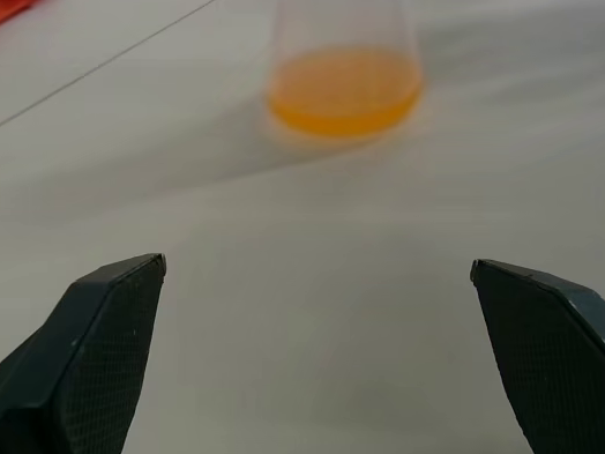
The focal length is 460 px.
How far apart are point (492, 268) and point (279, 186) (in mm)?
124

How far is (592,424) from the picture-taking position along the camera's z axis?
0.064 meters

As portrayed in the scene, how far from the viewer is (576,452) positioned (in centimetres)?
6.7

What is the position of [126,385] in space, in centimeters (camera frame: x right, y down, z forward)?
(-3.0, 2.7, 7.4)

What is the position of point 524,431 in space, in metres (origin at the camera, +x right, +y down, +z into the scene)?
(0.039, 0.036, 0.079)

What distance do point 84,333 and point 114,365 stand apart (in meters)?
0.010

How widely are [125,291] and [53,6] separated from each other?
50.6cm

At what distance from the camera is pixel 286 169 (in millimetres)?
216

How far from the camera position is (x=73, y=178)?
225 millimetres

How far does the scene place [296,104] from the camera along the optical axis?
252 millimetres

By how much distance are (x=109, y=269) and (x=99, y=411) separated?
27mm

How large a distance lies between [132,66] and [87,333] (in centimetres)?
30.9

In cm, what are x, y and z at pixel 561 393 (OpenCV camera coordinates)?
(4.1, 2.6, 7.1)

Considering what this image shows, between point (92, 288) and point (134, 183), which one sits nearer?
point (92, 288)

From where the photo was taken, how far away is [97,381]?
6.4 centimetres

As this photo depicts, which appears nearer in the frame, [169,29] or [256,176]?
[256,176]

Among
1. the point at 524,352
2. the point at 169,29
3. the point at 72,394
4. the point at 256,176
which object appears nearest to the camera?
the point at 72,394

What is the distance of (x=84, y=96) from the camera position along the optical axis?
295 mm

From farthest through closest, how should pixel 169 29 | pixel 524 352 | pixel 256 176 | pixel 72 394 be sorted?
1. pixel 169 29
2. pixel 256 176
3. pixel 524 352
4. pixel 72 394

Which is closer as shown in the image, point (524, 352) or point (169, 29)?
point (524, 352)

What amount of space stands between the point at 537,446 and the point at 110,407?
2.76 inches

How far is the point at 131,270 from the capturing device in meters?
0.079

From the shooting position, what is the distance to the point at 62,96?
29.9 cm
